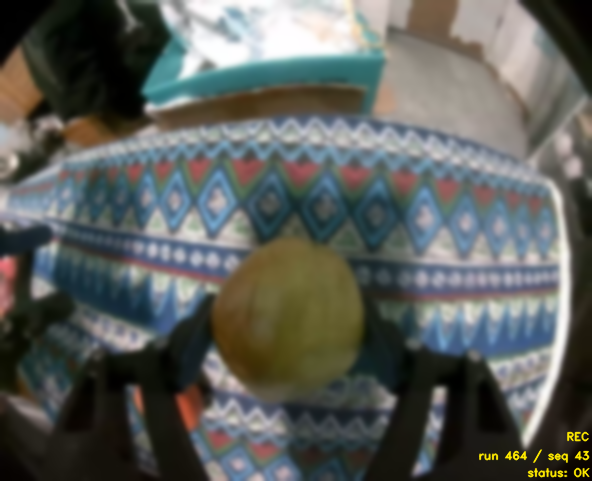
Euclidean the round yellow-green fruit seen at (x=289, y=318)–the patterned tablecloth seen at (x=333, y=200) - 92mm
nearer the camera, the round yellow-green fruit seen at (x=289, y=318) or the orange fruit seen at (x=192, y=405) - The round yellow-green fruit
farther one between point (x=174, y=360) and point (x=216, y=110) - Point (x=216, y=110)
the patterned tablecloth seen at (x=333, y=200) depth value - 145mm
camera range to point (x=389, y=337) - 78mm
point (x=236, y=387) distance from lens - 132mm
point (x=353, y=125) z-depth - 140mm
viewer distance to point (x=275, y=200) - 148mm
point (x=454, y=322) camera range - 120mm
